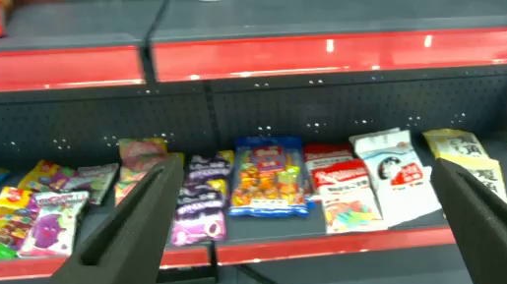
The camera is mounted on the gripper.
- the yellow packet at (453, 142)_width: 12.9 cm
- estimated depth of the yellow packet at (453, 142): 82.6 cm
